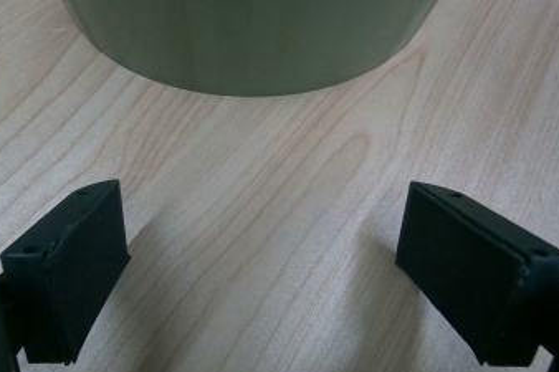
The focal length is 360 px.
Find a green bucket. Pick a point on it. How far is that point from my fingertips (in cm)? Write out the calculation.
Where the fingertips would meet: at (263, 222), depth ~ 11.4 cm
Green bucket: at (247, 42), depth ~ 10.6 cm
Ahead = object depth - fingertip depth = 10.6 - 11.4 = -0.8 cm
Right of the fingertips ~ -0.5 cm
Down from the fingertips ~ -5.4 cm
Straight-line distance = sqrt(ahead**2 + right**2 + down**2) = sqrt((-0.8)**2 + (-0.5)**2 + (-5.4)**2) = 5.5 cm
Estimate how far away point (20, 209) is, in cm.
10.9
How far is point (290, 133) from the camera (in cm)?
12.1
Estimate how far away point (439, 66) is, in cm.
13.4
